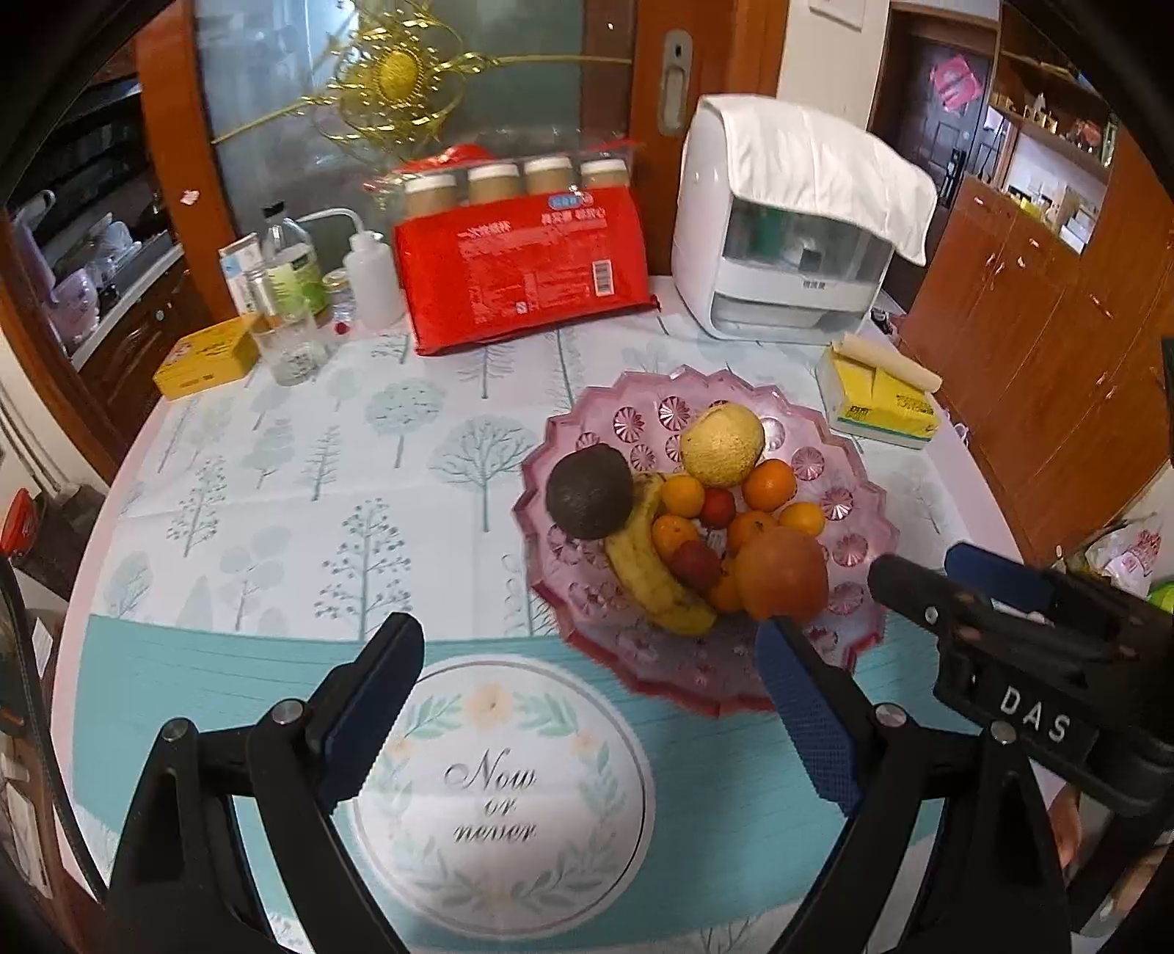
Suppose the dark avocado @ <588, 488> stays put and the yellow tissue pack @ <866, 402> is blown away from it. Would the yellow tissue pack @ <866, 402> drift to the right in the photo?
Yes.
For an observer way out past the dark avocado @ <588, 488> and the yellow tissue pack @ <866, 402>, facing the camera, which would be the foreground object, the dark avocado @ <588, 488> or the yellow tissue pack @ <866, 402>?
The yellow tissue pack.
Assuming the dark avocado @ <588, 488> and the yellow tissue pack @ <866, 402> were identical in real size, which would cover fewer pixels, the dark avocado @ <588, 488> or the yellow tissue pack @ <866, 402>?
The yellow tissue pack.
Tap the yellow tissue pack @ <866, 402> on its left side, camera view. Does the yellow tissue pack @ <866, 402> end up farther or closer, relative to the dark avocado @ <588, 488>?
Farther.
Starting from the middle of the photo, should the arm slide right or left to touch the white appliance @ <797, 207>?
Right.
